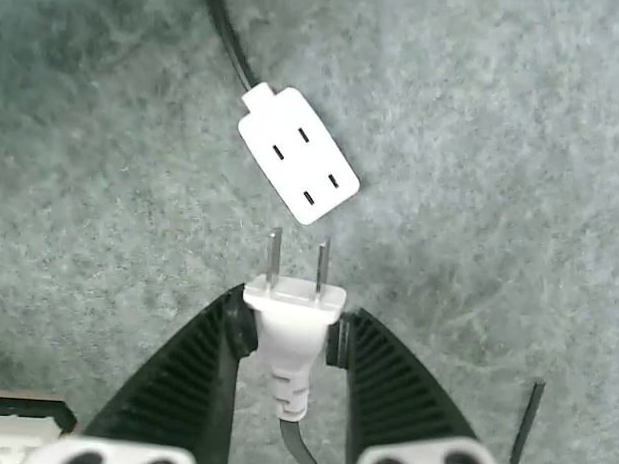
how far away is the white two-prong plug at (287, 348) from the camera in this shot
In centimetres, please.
about 12.4 centimetres

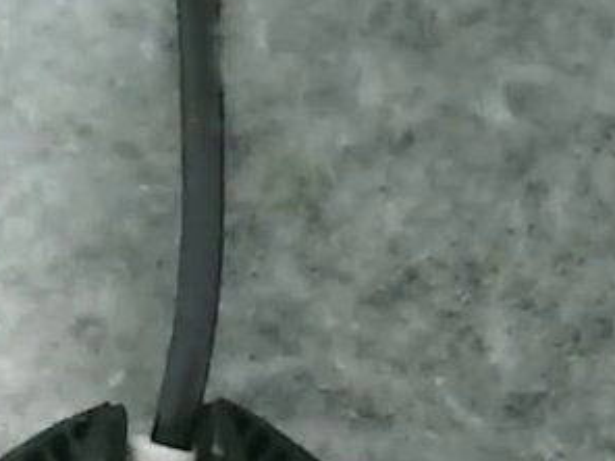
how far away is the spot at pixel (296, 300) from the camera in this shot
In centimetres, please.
about 12.4 centimetres

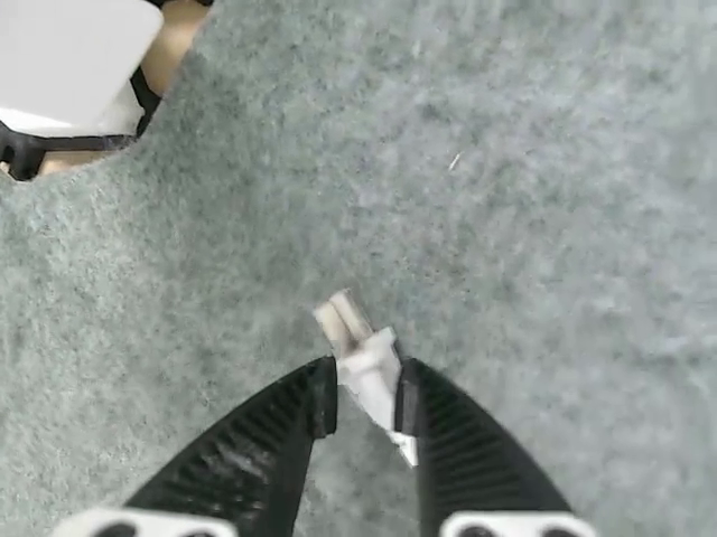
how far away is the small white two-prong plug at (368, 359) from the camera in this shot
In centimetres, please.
about 13.3 centimetres

